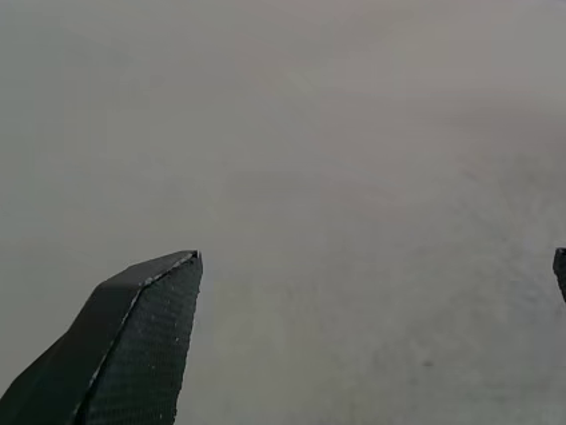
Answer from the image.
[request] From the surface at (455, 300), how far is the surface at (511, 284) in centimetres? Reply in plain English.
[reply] Roughly 2.9 cm.
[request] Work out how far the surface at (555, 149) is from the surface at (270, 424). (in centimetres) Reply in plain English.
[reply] roughly 24.6 cm
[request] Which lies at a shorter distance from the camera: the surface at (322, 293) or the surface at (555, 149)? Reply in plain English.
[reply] The surface at (322, 293), it seems.
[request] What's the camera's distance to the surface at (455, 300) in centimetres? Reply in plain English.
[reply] That's 20.5 cm.
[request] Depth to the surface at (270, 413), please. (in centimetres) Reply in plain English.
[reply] I'd say 16.4 cm.
